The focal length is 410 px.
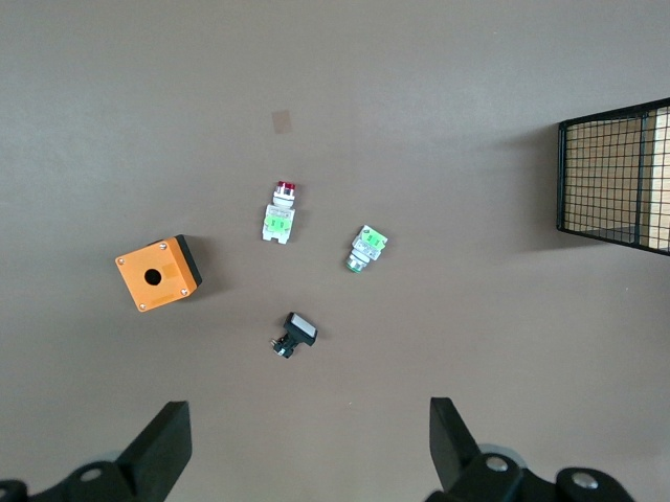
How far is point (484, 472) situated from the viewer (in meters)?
0.10

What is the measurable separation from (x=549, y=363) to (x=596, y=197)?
0.887 ft

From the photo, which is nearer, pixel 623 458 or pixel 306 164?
pixel 306 164

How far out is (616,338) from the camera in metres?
0.64

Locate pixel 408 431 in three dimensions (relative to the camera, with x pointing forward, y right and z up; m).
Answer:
(0.654, 0.114, -0.285)

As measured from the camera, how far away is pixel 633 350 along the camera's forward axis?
64.9cm

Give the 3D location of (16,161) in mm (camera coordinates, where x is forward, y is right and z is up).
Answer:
(537, -430, 126)

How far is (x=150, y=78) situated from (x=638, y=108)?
58.2 centimetres

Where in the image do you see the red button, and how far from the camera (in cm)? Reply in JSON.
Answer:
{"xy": [278, 213], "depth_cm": 54.6}

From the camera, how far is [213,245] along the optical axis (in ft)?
1.89

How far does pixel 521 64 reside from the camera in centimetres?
55.1

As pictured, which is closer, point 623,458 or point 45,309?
point 45,309

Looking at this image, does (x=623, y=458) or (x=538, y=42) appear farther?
(x=623, y=458)

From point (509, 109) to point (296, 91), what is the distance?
0.968ft

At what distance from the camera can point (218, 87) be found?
0.53 meters

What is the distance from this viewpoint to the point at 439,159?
0.57m

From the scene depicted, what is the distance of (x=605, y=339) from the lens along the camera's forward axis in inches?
25.26

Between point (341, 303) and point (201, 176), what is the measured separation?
269mm
